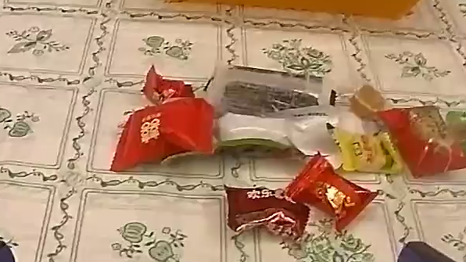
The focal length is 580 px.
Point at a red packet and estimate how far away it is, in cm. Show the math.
Pixel: (176, 127)
Opposite edges: (118, 141), (213, 121)
Apparent size = √((213 - 118)² + (141 - 121)²) = 97 px
Physical size ≈ 6.0 cm
Distance from the camera = focal length · physical size / apparent size = 580 · 6.0 / 97 = 35.9 cm
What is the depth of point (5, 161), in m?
0.348
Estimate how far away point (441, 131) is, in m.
0.351
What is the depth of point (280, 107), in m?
0.373
